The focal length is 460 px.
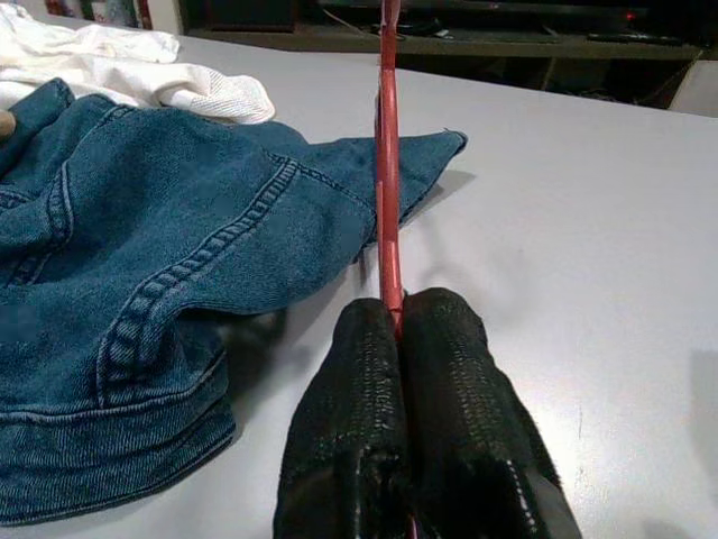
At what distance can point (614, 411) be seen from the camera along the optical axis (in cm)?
19.0

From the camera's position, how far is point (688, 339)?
22.9 cm

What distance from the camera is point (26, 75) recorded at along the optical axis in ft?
1.216

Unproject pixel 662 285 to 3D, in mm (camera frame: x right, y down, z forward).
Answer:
(177, 11, 265)

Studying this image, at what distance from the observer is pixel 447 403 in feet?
0.205

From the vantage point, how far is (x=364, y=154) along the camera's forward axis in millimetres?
324

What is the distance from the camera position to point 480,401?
0.061 meters

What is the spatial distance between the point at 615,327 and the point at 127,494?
0.231m

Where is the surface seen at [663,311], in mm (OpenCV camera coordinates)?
(165, 24, 246)

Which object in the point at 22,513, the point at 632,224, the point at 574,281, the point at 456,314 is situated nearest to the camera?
the point at 456,314

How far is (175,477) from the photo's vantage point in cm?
15.8

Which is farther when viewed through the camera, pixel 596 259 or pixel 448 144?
pixel 448 144

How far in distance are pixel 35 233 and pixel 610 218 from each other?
13.82 inches

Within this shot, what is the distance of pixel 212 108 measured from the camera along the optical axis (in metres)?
0.426

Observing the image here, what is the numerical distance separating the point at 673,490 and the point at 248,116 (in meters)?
0.417

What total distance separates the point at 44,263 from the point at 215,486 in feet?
0.422

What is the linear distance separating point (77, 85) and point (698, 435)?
486 millimetres

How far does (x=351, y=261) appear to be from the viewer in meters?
0.257

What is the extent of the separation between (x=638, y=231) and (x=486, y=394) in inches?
12.26

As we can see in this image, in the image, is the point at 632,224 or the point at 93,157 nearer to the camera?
the point at 93,157

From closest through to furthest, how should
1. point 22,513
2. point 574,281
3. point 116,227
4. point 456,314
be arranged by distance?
point 456,314, point 22,513, point 116,227, point 574,281

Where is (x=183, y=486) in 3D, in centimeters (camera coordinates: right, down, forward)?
(-6.1, 7.5, 15.4)

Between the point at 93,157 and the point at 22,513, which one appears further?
the point at 93,157
